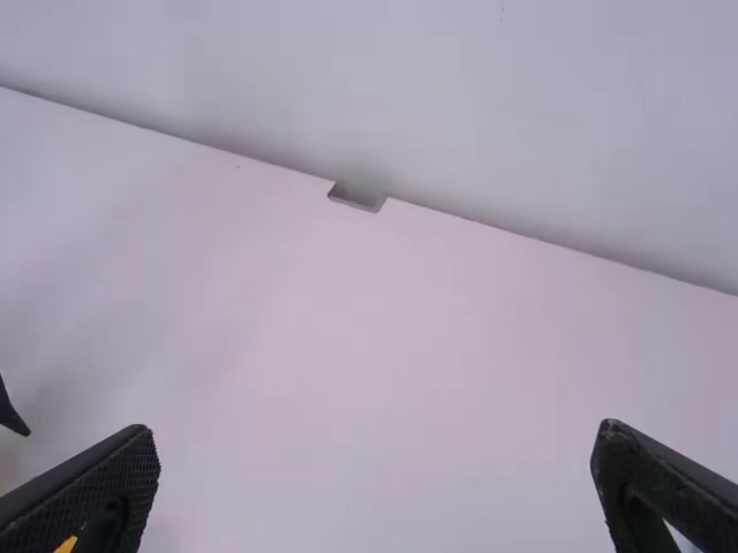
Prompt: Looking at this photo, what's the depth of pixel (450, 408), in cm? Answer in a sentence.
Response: The distance between the lens and pixel (450, 408) is 36.1 centimetres.

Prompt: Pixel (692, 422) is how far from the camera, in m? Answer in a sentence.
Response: The depth of pixel (692, 422) is 0.354 metres.

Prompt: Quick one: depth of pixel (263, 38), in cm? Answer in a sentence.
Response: In this image, the depth of pixel (263, 38) is roughly 45.9 centimetres.

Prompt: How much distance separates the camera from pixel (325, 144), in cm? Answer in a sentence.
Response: Looking through the camera, pixel (325, 144) is about 53.1 centimetres away.

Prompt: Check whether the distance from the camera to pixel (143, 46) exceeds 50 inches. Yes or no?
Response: No

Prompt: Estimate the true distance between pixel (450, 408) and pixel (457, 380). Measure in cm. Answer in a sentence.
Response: A string stretched from pixel (450, 408) to pixel (457, 380) would measure 2.5 centimetres.

